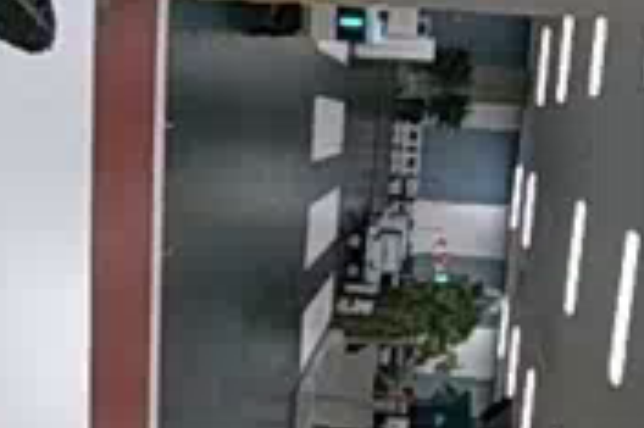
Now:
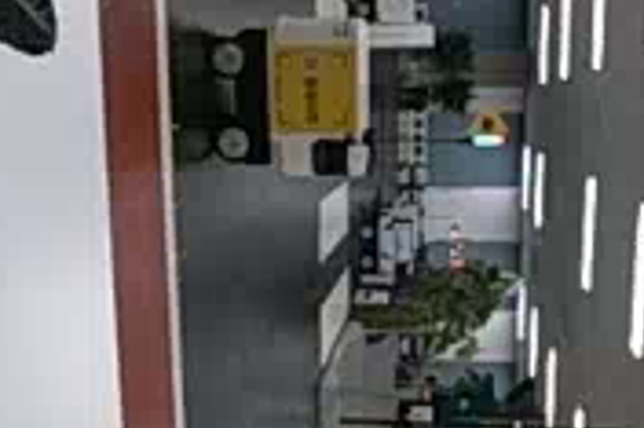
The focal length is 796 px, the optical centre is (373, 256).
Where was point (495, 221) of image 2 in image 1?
[483, 237]
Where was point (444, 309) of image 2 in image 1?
[426, 322]
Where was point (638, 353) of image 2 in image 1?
[616, 380]
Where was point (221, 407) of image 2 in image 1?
[195, 409]
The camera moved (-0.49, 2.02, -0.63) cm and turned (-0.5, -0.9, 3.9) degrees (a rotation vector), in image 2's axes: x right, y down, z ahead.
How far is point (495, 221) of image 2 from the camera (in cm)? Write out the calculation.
In image 1: (483, 237)
Lens distortion: small
Without the rotation = (483, 237) rotated by (0.5, 0.9, -3.9) degrees = (494, 222)
Disparity in x = 494 - 495 = -1 px, too small to triangulate
Depth by eye ≈ 901.6 cm
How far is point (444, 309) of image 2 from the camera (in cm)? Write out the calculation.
In image 1: (426, 322)
Lens distortion: small
Without the rotation = (426, 322) rotated by (0.5, 0.9, -3.9) degrees = (443, 311)
Disparity in y = 311 - 309 = 2 px, too small to triangulate
Depth by eye ≈ 891.3 cm
